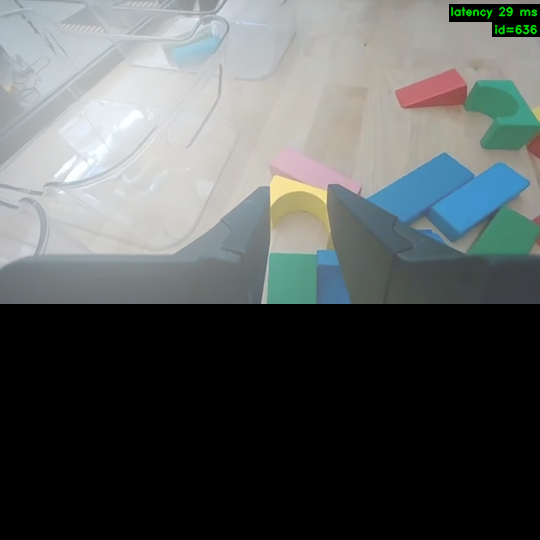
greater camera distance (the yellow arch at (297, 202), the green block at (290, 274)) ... the yellow arch
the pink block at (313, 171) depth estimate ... 21.9 cm
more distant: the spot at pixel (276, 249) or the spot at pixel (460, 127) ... the spot at pixel (460, 127)
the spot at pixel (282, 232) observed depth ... 20.5 cm
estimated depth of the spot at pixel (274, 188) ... 19.7 cm
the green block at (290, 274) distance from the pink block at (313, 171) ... 8.4 cm
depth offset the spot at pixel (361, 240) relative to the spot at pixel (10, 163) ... -20.3 cm
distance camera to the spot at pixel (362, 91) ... 29.8 cm
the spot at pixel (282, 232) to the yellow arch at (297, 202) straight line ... 2.5 cm
